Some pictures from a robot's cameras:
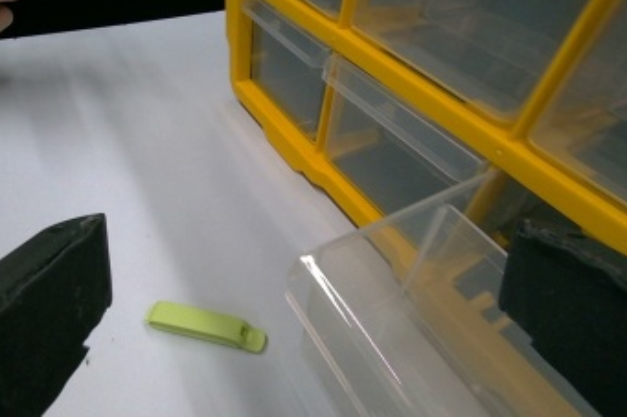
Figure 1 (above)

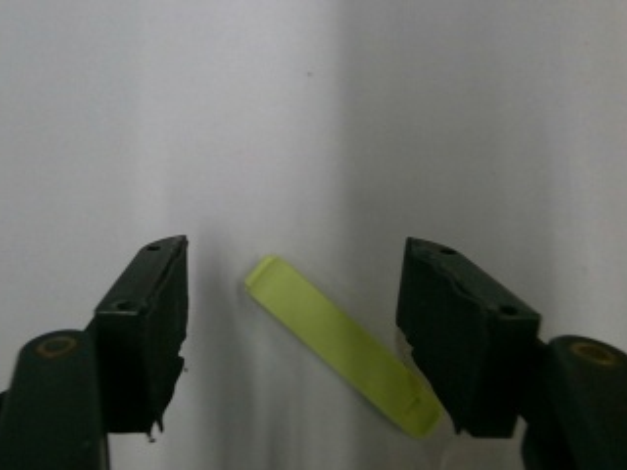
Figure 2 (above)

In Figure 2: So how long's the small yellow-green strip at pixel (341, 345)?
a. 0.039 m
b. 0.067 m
b. 0.067 m
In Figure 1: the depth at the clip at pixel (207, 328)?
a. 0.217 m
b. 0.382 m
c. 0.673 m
a. 0.217 m
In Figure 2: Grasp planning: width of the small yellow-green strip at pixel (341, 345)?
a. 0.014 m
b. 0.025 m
a. 0.014 m
